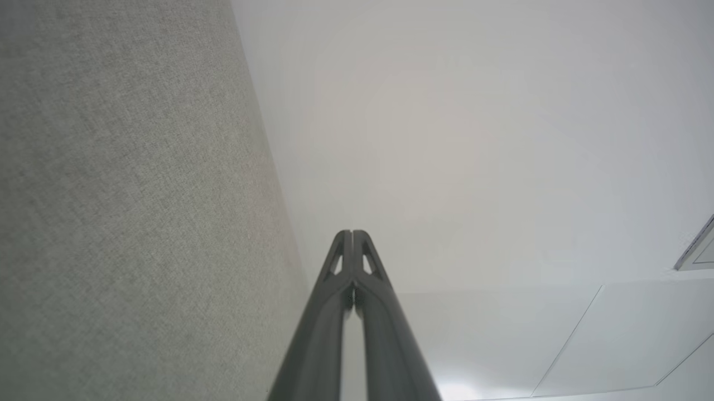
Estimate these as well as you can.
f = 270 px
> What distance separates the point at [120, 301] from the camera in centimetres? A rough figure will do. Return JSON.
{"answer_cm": 14}
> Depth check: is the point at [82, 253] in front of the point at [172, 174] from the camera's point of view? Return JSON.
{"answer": true}
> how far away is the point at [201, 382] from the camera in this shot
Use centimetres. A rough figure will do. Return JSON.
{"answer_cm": 20}
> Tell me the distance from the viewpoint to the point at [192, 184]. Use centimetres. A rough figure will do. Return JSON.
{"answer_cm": 21}
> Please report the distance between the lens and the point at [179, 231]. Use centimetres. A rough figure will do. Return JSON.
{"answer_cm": 19}
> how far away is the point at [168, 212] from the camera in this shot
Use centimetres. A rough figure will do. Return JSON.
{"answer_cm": 18}
